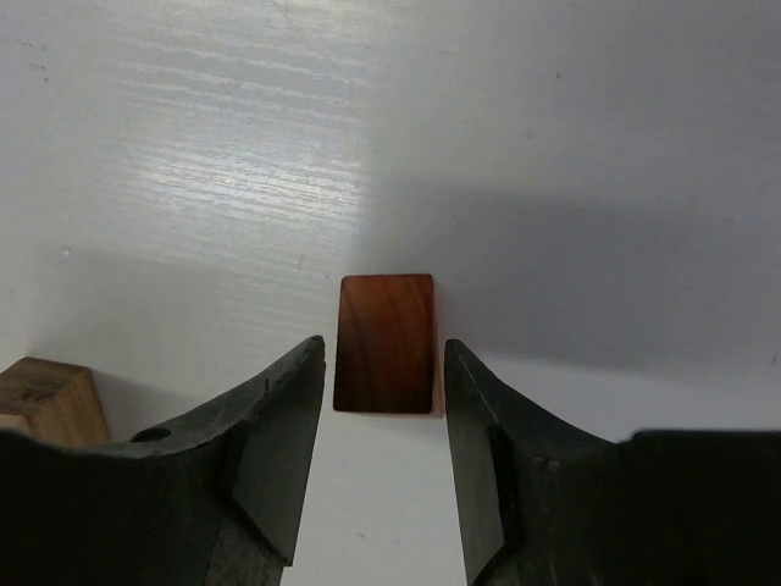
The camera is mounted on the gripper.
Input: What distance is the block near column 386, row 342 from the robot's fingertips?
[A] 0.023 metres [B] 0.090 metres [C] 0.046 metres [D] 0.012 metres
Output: D
